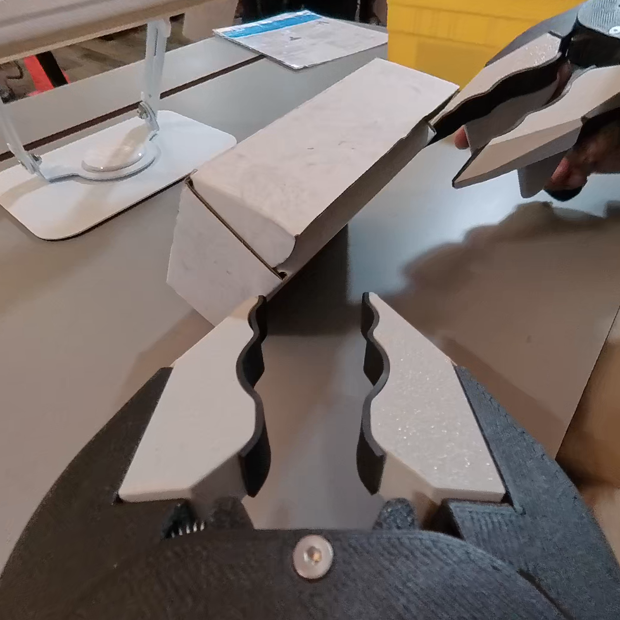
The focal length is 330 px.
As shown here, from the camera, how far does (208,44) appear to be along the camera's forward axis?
2.115 feet

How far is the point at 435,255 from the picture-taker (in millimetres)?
262

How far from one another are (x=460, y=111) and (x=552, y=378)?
0.174 m

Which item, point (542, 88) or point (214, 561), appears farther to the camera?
point (542, 88)

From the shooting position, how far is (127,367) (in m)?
0.212

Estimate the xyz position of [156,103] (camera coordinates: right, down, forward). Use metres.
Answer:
(-0.171, -0.228, 0.394)

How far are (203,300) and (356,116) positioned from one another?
126 millimetres

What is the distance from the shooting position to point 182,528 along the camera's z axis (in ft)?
0.188

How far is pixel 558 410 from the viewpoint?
17.7 cm

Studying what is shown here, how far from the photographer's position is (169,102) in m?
0.483

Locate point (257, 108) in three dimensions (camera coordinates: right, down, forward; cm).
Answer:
(-6.9, -26.1, 45.8)

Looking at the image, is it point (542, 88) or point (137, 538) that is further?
point (542, 88)

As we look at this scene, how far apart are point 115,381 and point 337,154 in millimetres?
182

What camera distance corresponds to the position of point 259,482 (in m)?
0.074

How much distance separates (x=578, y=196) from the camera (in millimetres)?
302

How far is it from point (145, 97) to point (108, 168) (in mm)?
102

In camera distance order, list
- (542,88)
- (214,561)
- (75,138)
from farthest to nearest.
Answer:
1. (75,138)
2. (542,88)
3. (214,561)

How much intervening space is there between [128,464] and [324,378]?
5.52 inches

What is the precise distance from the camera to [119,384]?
20.4 centimetres

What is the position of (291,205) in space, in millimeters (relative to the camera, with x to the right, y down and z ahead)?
(-7, -39, 132)

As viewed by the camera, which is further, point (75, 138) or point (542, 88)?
point (75, 138)

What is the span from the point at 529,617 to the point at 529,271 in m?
0.254

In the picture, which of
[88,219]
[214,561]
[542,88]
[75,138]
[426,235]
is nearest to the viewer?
[214,561]
